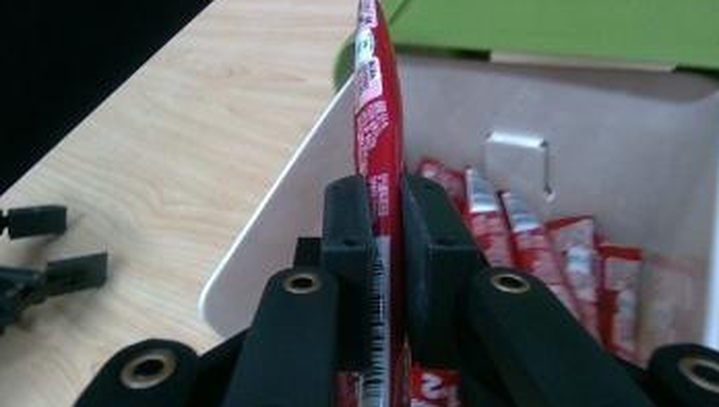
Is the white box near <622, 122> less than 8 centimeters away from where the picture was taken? no
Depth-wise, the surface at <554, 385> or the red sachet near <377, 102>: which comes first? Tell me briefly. The surface at <554, 385> is closest.
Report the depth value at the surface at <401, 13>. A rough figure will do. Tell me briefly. I'd say 20 centimeters.
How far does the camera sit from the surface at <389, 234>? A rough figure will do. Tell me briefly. Its depth is about 10 centimeters.
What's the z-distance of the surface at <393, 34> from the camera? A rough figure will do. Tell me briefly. 18 centimeters or so.
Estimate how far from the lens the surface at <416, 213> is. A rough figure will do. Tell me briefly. Looks like 9 centimeters.
